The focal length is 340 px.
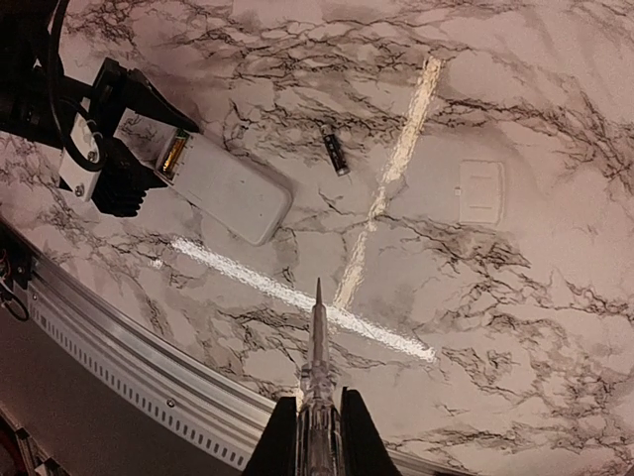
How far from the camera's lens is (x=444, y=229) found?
252 millimetres

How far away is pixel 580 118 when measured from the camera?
0.688 ft

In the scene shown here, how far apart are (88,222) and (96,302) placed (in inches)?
3.84

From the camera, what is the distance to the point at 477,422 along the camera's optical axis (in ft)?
0.856

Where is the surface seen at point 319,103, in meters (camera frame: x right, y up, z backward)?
(0.008, 0.107, -0.264)

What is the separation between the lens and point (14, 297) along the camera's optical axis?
0.412m

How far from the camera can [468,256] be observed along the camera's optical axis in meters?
0.250

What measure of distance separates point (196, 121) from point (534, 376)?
38.8cm

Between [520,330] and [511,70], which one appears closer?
[511,70]

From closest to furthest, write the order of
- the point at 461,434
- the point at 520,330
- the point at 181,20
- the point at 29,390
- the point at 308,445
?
1. the point at 308,445
2. the point at 520,330
3. the point at 461,434
4. the point at 181,20
5. the point at 29,390

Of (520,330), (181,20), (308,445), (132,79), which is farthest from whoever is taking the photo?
(181,20)

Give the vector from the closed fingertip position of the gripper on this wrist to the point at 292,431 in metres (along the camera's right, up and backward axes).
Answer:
(-0.006, 0.005, 0.022)

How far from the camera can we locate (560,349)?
0.771 ft

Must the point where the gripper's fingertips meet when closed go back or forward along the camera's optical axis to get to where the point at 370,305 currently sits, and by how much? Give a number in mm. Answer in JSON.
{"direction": "forward", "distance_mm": 180}

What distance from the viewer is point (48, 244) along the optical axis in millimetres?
372

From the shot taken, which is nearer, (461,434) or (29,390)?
(461,434)

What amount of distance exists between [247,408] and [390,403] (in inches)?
5.72

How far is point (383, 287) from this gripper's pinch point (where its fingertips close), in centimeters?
18.5

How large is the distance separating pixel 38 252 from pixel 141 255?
0.720 ft

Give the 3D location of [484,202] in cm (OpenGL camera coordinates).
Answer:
(13.6, 2.5, -23.9)

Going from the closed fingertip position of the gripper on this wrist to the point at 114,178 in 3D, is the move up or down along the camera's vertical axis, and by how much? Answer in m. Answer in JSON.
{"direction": "up", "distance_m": 0.084}

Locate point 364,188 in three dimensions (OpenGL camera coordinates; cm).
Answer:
(4.3, 3.7, -26.4)

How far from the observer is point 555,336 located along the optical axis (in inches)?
9.28

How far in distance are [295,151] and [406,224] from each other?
0.350 feet

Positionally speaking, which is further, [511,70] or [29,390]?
[29,390]

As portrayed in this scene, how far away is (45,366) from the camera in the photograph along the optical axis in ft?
1.361

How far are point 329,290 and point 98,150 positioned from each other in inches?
7.96
